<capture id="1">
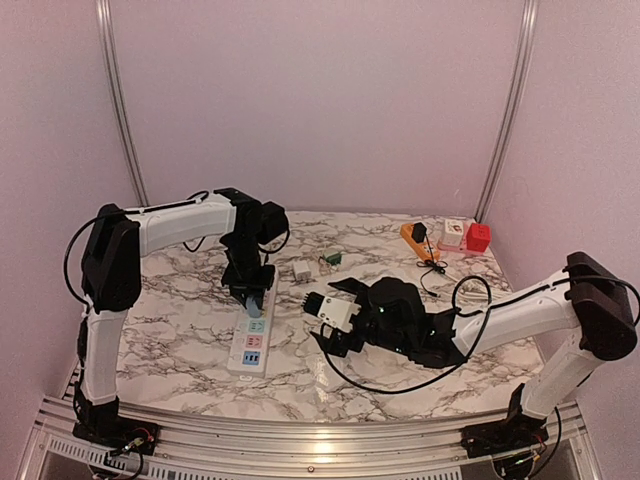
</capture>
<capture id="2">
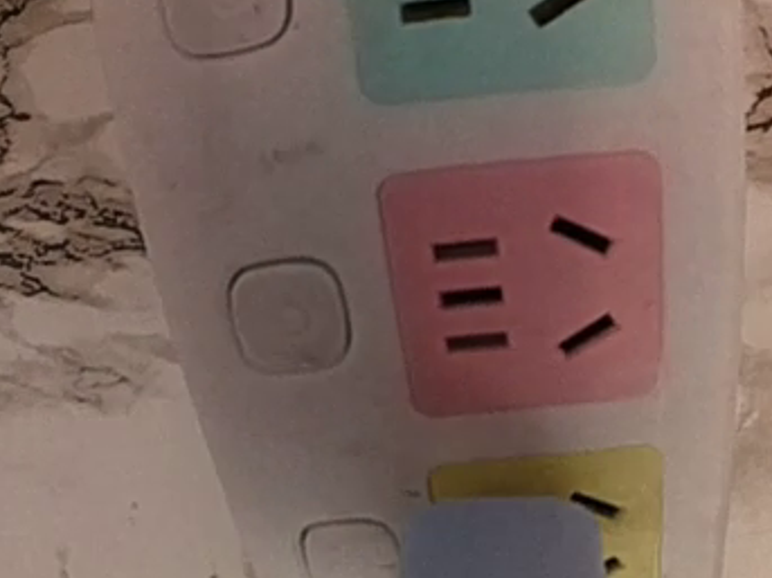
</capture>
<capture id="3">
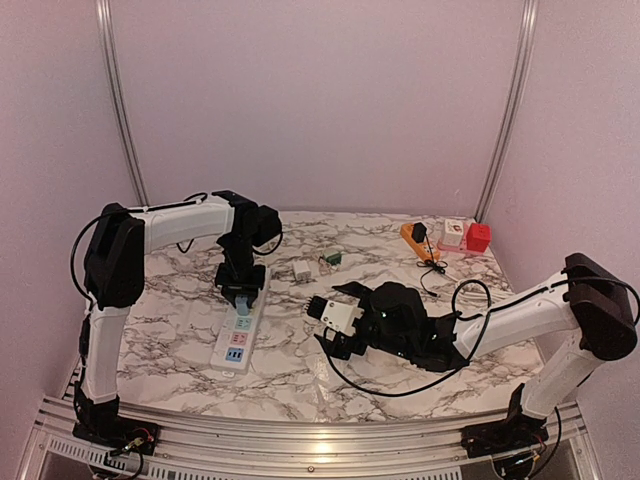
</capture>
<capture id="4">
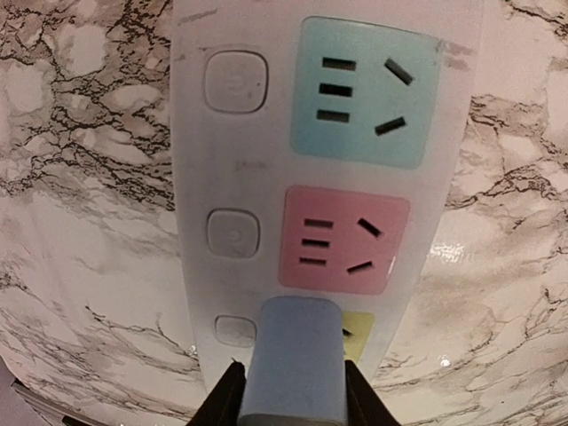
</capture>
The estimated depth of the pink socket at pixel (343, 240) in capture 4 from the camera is 8 centimeters.
